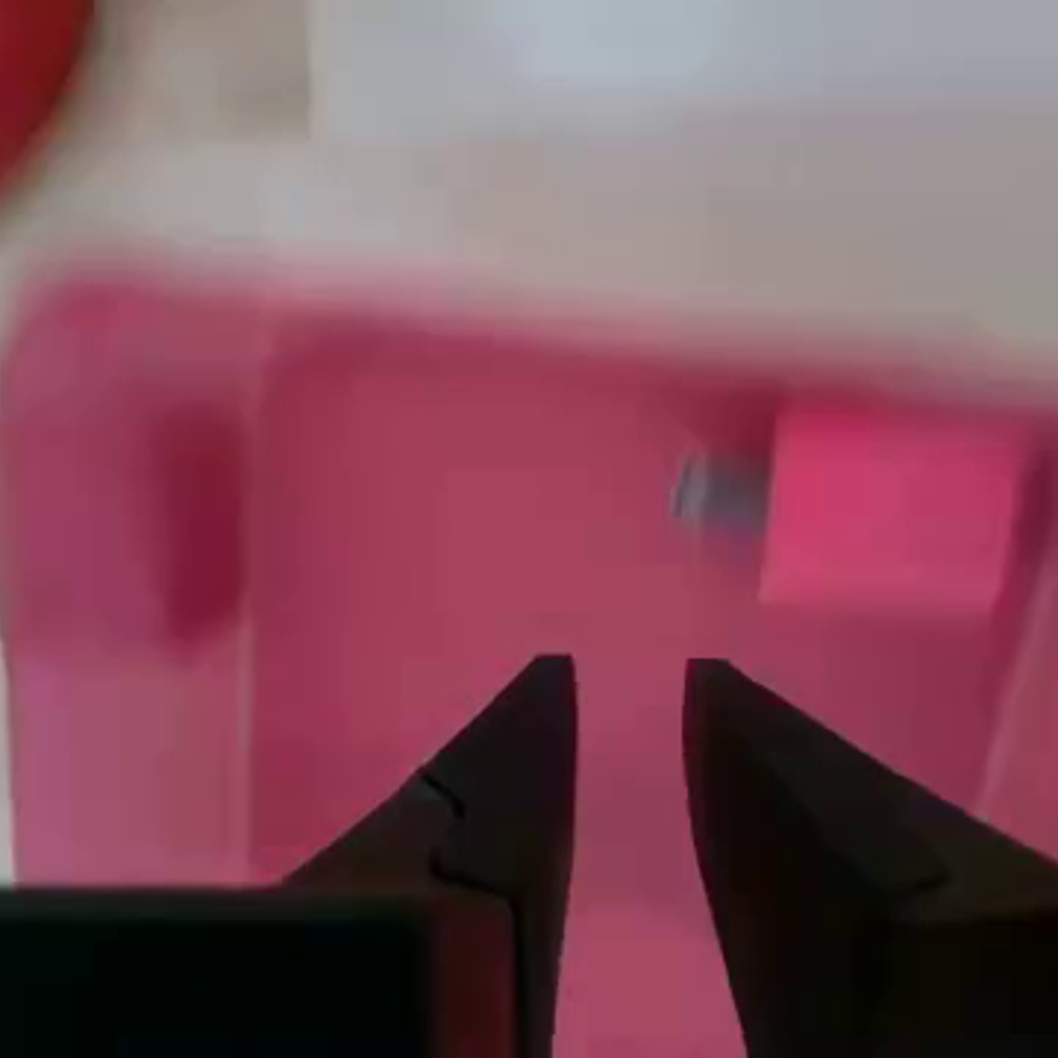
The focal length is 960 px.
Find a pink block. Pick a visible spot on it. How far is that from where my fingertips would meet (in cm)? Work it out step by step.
Where the fingertips would meet: pixel (636, 697), depth: about 10.9 cm
Pink block: pixel (897, 506), depth: about 15.3 cm
Forward = object depth - fingertip depth = 15.3 - 10.9 = 4.4 cm
Right of the fingertips: about 4.7 cm
Down from the fingertips: about -2.3 cm
Total distance = sqrt(forward^2 + right^2 + down^2) = sqrt(4.4^2 + 4.7^2 + (-2.3)^2) = 6.8 cm
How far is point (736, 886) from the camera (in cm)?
8.6
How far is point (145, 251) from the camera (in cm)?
21.0
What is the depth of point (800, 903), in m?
0.07
